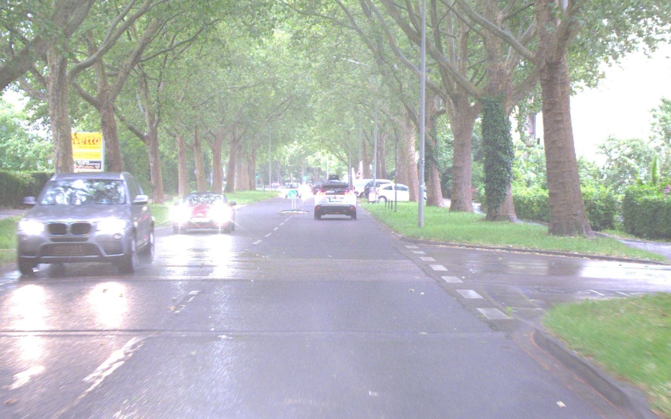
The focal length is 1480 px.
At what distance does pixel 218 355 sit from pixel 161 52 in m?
60.3

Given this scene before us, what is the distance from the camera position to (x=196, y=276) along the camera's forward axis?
872 inches

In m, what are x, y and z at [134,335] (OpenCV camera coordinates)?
(-1.93, 1.20, 14.21)

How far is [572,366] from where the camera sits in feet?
39.7

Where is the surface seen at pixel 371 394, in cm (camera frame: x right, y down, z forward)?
(26, 131, 1052)

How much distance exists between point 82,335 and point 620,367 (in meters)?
5.69

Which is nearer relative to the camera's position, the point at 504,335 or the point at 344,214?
the point at 504,335

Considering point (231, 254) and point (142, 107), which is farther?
point (142, 107)

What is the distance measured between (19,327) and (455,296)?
6.56m

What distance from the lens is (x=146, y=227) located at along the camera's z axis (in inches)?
962

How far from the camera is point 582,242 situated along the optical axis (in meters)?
34.7

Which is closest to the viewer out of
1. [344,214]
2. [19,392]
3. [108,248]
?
[19,392]

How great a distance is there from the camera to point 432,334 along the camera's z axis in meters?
14.6

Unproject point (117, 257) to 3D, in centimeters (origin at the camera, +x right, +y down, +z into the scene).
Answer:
(-354, 77, 2414)

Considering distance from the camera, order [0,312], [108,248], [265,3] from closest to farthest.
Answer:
1. [0,312]
2. [108,248]
3. [265,3]

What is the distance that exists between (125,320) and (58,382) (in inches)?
183

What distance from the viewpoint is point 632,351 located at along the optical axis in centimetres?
1080

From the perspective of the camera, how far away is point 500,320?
1595 cm

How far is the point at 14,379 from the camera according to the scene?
1096 cm

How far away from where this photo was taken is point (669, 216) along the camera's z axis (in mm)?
46671

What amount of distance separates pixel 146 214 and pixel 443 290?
20.0 feet

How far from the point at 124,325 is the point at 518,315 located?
4575mm

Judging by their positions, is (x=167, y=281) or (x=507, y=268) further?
(x=507, y=268)
